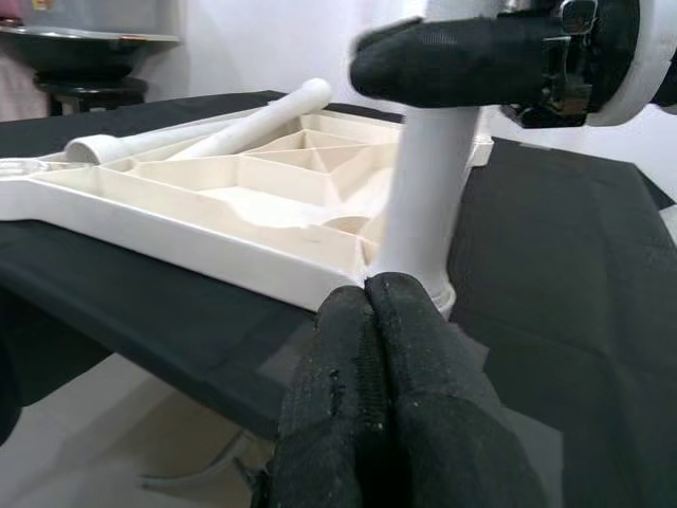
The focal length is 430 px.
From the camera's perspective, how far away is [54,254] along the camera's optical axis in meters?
0.275

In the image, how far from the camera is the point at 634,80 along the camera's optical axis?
133mm

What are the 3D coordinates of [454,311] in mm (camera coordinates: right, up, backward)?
(72, -37, -270)

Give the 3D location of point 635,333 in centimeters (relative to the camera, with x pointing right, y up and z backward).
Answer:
(19.1, -5.2, -27.2)

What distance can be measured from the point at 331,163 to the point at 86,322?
0.822 ft

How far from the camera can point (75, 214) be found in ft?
0.932

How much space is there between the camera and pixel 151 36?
915mm

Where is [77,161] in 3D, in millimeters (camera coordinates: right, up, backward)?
(-199, 70, -321)

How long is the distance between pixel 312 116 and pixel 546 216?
1.044 feet

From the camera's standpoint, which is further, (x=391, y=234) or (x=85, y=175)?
(x=85, y=175)

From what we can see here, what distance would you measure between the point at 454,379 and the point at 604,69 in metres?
0.128

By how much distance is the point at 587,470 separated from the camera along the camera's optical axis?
0.177m

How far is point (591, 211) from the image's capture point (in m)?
0.480

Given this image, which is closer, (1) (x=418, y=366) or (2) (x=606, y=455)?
(1) (x=418, y=366)

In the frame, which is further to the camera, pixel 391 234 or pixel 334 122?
pixel 334 122

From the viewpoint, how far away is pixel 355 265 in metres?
0.239

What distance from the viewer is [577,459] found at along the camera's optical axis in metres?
0.181

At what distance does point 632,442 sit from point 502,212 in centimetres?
28.5

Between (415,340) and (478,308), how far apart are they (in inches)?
8.90

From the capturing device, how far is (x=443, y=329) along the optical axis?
0.240 feet

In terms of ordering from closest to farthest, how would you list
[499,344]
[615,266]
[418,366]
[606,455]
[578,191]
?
[418,366] → [606,455] → [499,344] → [615,266] → [578,191]

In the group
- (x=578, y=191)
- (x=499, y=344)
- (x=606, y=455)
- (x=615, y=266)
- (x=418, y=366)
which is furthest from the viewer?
(x=578, y=191)

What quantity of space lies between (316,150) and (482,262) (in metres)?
0.191
